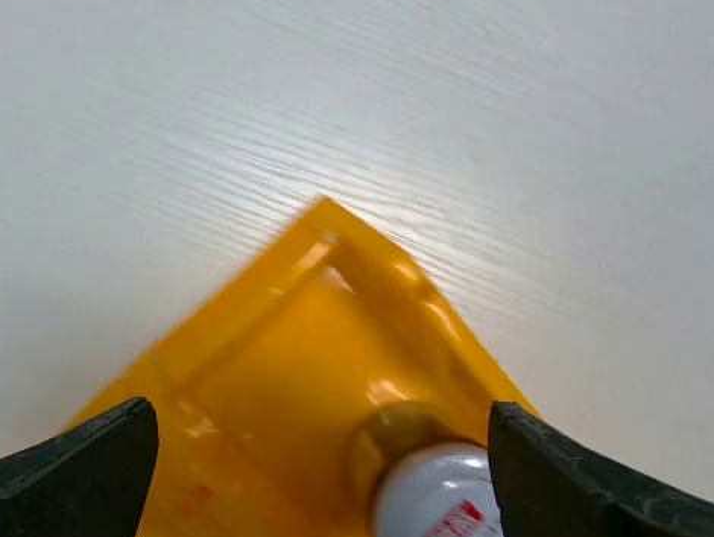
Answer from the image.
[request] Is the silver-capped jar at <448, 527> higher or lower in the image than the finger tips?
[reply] Lower.
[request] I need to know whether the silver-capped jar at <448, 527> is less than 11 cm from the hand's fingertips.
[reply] Yes.
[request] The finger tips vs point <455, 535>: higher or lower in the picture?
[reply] Higher.
